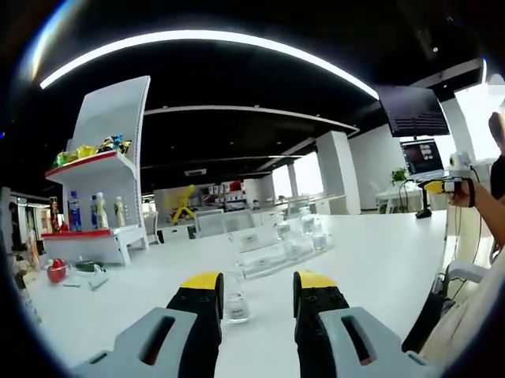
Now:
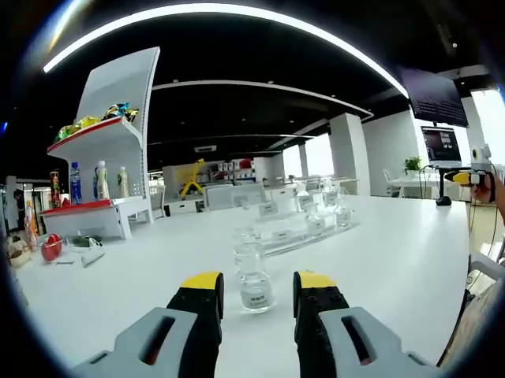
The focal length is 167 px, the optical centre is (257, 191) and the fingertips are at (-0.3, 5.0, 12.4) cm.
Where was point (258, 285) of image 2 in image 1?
[237, 302]
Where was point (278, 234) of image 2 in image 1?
[259, 261]
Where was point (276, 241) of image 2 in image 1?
[257, 266]
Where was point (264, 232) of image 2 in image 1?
[246, 260]
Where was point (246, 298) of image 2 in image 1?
[228, 312]
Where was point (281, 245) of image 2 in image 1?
[261, 270]
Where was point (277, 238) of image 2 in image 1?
[258, 264]
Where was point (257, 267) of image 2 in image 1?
[236, 289]
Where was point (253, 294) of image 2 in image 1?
[233, 308]
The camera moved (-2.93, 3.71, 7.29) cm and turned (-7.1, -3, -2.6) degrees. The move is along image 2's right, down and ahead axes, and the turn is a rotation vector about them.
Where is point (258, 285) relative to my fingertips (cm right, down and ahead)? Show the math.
Match in image 1: (237, 302)
Lens distortion: too large to triangulate
Estimated depth ~ 17.6 cm
Right of the camera ~ 0.1 cm
Down from the camera ~ 11.2 cm
Offset = (right, down, depth) - fingertips = (0.1, 11.2, 17.6) - (-0.3, 5.0, 12.4) = (0.4, 6.2, 5.2) cm
Between the fingers? no
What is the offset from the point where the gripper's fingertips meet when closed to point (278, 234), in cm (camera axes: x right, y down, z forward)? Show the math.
Match in image 1: (259, 261)
Lens distortion: too large to triangulate
Estimated depth ~ 37.3 cm
Right of the camera ~ 4.9 cm
Down from the camera ~ 9.8 cm
Offset = (right, down, depth) - fingertips = (4.9, 9.8, 37.3) - (-0.3, 5.0, 12.4) = (5.2, 4.8, 24.9) cm
Between the fingers? no
